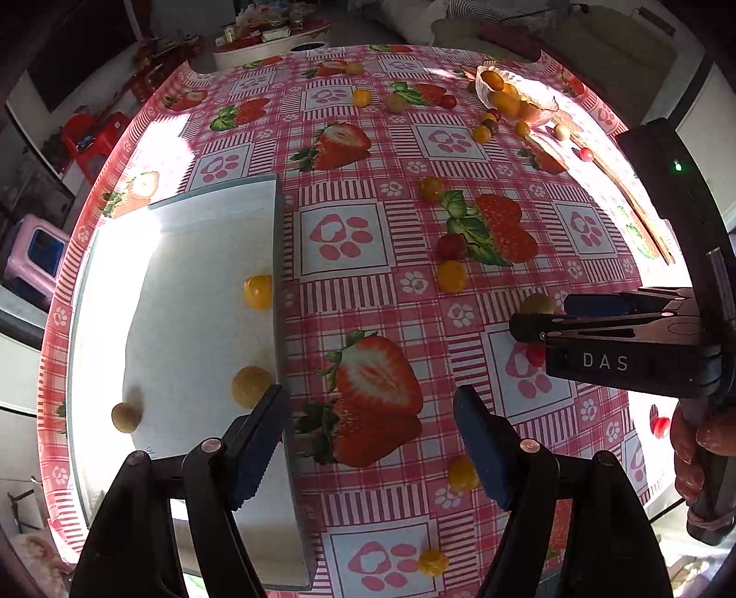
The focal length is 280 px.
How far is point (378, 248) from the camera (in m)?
0.21
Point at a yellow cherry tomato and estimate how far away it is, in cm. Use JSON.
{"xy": [256, 289], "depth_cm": 17.3}
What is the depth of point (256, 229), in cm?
21.3
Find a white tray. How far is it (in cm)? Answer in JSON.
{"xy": [164, 329], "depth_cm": 18.0}
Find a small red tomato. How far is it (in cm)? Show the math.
Pixel: (451, 245)
Edges: (436, 247), (467, 247)
Size in the image = 467 - 436 = 31 px
Actual size: about 2.2 cm
Distance from the camera = focal length * actual size / size in the image = 280 * 2.2 / 31 = 19.9 cm
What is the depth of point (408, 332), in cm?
18.9
